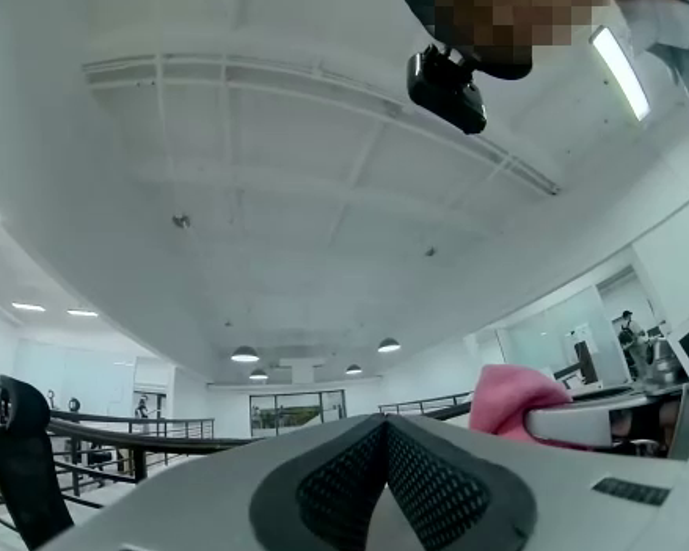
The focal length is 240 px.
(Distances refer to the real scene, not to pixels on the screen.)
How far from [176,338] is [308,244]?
3276 millimetres

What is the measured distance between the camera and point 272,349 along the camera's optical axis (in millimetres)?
7272

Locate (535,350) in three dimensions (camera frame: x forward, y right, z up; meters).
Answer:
(4.186, 4.361, -1.717)

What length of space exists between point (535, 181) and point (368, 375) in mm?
6980

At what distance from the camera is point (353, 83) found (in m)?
1.656

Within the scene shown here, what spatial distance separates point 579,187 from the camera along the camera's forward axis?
227.7 centimetres

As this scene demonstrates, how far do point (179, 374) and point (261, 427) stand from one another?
2.889m

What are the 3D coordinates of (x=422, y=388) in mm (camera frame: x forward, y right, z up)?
(5816, 2081, -3120)

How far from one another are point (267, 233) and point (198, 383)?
5227 millimetres

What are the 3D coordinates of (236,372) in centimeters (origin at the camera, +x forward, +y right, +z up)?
(676.2, -336.3, -286.5)

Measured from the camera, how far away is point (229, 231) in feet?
11.223

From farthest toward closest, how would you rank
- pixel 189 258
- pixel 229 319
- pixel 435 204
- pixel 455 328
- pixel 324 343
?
pixel 324 343, pixel 229 319, pixel 455 328, pixel 189 258, pixel 435 204

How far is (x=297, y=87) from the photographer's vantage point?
1.764 m

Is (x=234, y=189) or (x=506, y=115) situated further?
(x=234, y=189)

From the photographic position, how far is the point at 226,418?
6.356 metres

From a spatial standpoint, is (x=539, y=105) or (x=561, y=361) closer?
(x=539, y=105)

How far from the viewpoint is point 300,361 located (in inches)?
265.76

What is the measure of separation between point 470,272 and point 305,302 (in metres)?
3.539

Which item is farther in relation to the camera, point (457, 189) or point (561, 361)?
point (561, 361)

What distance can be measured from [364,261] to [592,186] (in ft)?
12.519

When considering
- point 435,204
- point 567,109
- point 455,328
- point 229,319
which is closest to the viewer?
point 567,109

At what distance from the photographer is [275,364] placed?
6.738 m

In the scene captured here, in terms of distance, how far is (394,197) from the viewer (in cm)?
306.1
